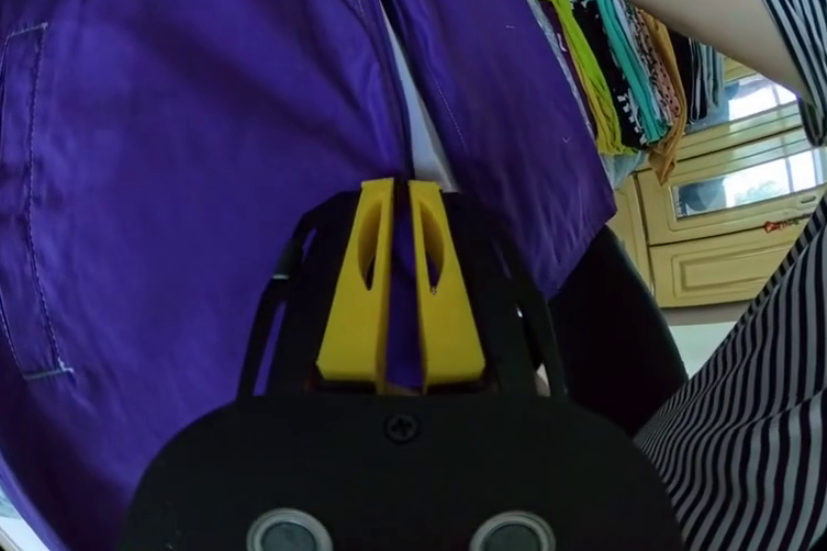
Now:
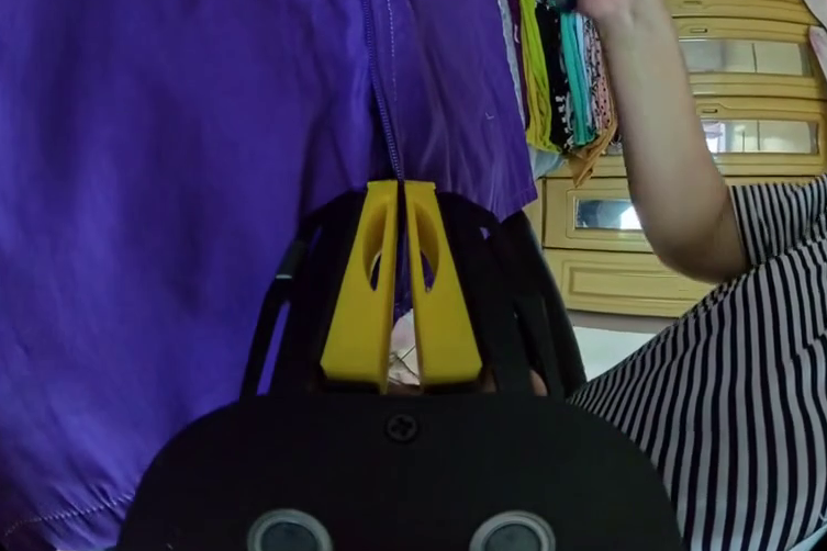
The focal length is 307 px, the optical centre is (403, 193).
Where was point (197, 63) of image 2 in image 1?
[247, 206]
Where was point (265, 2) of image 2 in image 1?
[291, 131]
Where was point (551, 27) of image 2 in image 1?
[594, 24]
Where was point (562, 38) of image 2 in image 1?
[608, 33]
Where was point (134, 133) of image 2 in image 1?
[212, 274]
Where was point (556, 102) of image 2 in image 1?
[619, 103]
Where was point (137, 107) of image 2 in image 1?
[209, 254]
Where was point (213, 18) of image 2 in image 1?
[250, 163]
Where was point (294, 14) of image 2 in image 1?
[320, 132]
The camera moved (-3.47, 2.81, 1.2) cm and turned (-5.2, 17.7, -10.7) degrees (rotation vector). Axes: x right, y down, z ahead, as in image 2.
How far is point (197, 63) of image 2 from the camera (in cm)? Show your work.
Same point in image 1: (247, 206)
Lens distortion: too large to triangulate
Depth ≈ 9.9 cm
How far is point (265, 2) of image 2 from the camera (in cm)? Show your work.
Same point in image 1: (291, 131)
Lens distortion: too large to triangulate
Depth ≈ 12.4 cm
